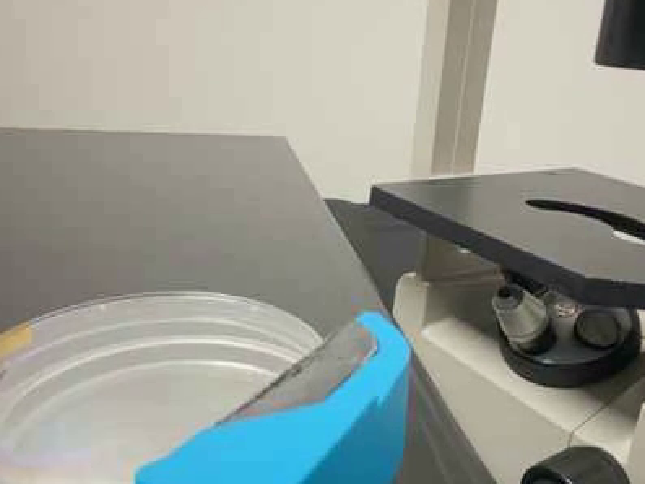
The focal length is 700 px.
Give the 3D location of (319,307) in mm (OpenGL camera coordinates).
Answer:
(-1, -27, -287)

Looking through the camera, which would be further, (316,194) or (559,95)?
(559,95)

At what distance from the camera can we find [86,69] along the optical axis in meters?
0.88

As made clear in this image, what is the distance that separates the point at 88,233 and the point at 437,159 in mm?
207

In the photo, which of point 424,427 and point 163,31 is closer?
point 424,427

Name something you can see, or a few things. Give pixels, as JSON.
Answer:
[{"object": "dish", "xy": [127, 382]}]

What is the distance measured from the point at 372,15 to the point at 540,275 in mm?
616

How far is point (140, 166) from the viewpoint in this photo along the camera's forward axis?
0.50 meters

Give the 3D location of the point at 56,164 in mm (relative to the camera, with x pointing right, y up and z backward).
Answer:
(-176, 51, -492)

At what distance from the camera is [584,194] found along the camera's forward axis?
0.40 meters

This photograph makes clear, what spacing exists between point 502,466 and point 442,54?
0.775ft

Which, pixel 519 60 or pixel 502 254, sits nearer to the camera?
pixel 502 254

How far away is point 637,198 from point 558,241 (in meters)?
0.12

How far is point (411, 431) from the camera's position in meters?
0.20

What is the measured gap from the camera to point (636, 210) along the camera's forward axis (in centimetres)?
37.0

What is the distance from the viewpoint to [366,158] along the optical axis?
0.90m

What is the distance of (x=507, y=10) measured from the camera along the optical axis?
27.77 inches

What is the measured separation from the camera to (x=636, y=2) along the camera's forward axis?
31.0 centimetres
